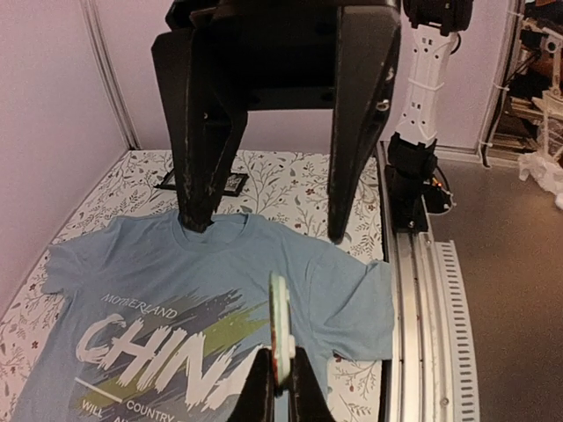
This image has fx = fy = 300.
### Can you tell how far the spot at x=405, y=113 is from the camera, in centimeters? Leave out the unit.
44.2

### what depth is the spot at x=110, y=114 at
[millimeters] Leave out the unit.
764

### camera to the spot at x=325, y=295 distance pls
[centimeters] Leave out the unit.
42.8

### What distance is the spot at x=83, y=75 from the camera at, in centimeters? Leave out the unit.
62.8

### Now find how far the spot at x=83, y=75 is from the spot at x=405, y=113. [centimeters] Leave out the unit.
77.7

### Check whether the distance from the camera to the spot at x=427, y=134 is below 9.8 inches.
no

